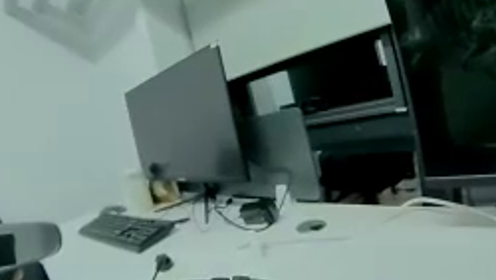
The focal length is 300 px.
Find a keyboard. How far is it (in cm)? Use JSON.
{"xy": [122, 231], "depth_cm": 80.9}
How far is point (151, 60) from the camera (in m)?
1.260
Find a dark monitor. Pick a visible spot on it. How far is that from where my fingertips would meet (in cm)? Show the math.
Where the fingertips would meet: at (215, 275), depth ≈ 10.7 cm
Dark monitor: at (179, 114), depth ≈ 87.1 cm
Forward = object depth - fingertip depth = 87.1 - 10.7 = 76.4 cm
Right of the fingertips ≈ -15.4 cm
Down from the fingertips ≈ -11.6 cm
Distance = √(forward² + right² + down²) = √(76.4² + (-15.4)² + (-11.6)²) = 78.8 cm
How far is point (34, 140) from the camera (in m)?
1.508
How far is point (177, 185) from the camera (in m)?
1.145
